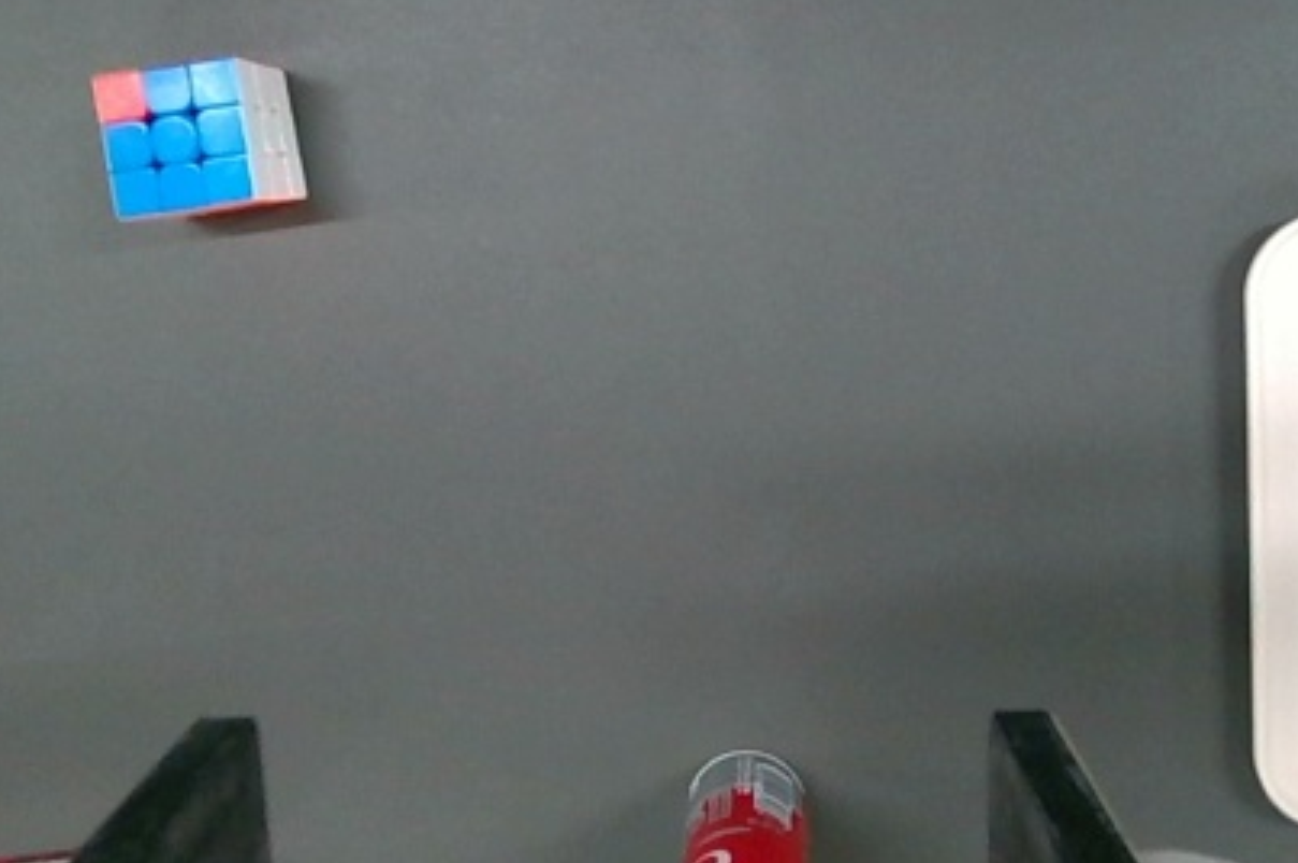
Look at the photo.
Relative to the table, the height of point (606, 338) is 0 cm.
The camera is 52 cm above the table.
